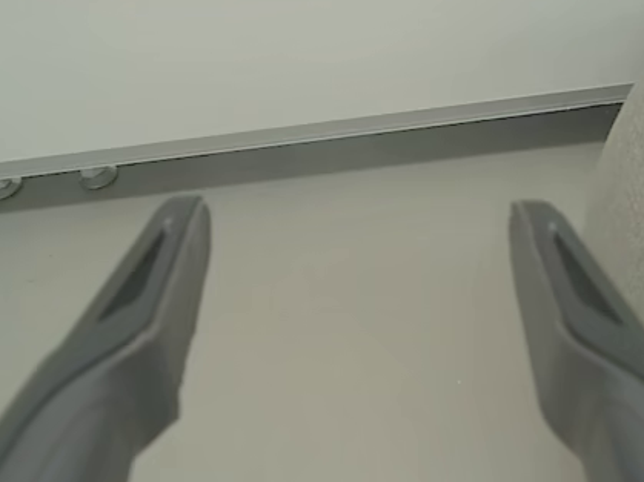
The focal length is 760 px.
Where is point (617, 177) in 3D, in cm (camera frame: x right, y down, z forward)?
(13.3, -2.9, 33.7)

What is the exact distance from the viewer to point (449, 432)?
0.537 metres

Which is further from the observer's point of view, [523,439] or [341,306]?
[341,306]

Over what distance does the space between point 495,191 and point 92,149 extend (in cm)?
36.6

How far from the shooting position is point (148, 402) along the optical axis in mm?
87

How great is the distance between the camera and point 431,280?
62.7 cm

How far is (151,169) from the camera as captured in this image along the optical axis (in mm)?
778

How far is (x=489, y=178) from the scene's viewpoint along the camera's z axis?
692mm

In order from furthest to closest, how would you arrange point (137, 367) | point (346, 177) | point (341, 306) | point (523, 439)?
point (346, 177), point (341, 306), point (523, 439), point (137, 367)

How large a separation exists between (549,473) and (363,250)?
0.237 meters

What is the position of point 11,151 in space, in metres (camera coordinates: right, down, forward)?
(-0.281, -0.081, 0.681)

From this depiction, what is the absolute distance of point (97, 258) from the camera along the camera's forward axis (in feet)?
2.315

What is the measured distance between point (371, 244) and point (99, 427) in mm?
591

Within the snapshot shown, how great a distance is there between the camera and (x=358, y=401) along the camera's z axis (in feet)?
1.855

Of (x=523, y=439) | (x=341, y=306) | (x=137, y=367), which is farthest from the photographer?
(x=341, y=306)

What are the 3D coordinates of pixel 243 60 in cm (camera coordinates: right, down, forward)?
(-6.4, -14.8, 61.1)

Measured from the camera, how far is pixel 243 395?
0.585 m

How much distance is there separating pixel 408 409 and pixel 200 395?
0.517 ft

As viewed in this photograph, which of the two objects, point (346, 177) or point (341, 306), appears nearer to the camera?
point (341, 306)

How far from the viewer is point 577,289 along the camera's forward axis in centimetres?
9.4

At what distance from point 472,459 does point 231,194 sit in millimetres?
343

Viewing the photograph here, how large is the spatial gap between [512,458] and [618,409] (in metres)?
0.471
